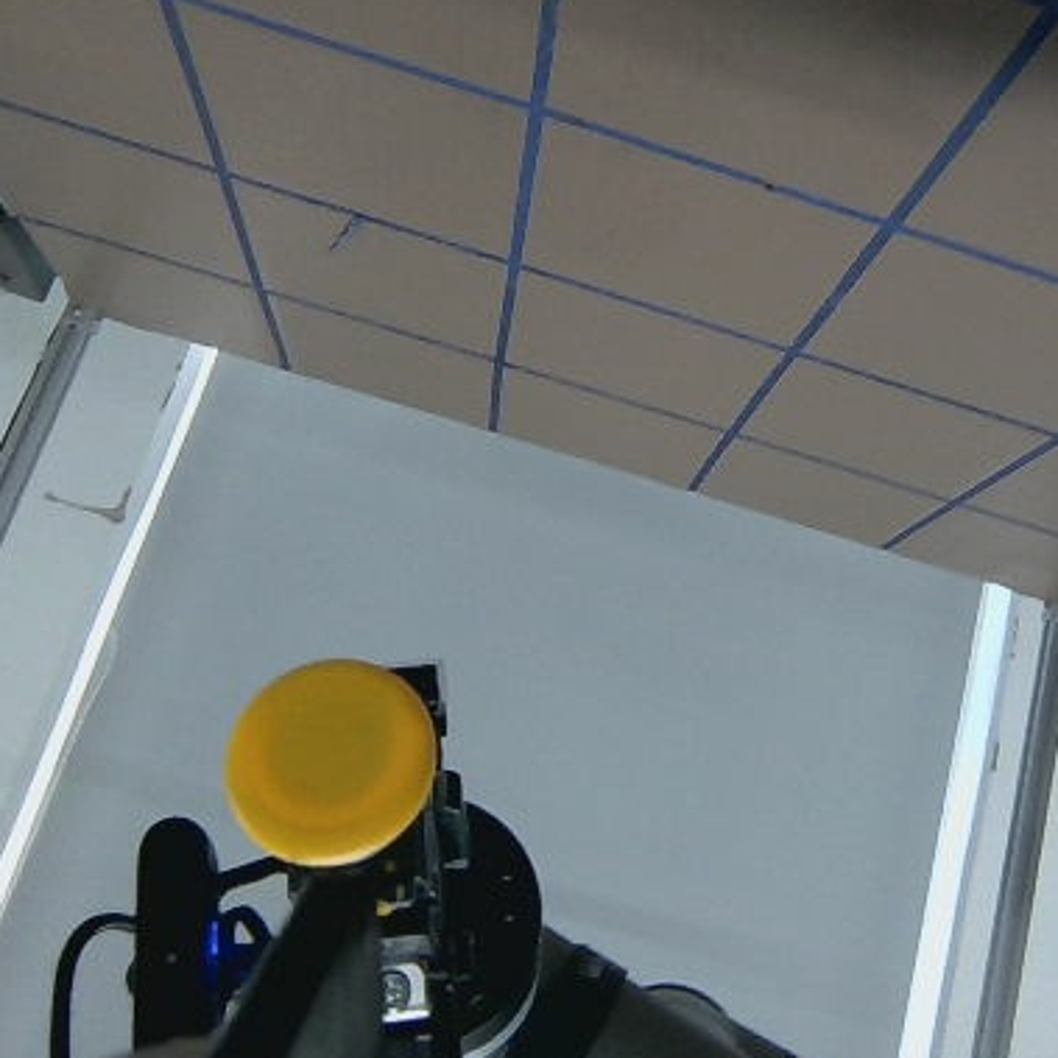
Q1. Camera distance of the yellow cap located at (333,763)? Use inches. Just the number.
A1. 10.7

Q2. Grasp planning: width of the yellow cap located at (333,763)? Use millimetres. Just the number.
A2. 44

